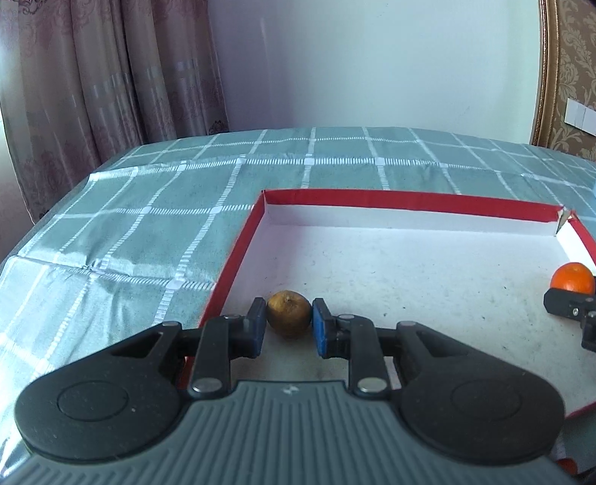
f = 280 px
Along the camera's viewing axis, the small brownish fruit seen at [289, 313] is 0.143 m out.
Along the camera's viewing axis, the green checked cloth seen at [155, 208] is 0.294 m out.
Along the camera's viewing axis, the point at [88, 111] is 0.537 m out.
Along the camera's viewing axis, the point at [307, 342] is 0.159 m out.
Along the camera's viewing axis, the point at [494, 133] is 0.795 m out.
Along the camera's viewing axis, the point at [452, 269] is 0.195 m out.
